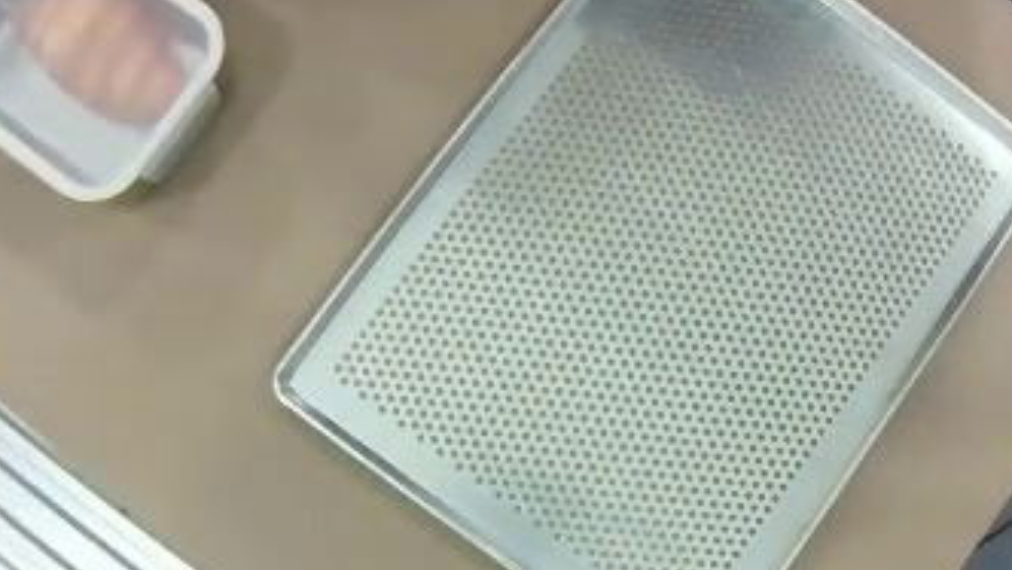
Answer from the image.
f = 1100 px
Query: I'd like to know the width of the perforated metal tray. No need to be exact.
Result: 12 inches.
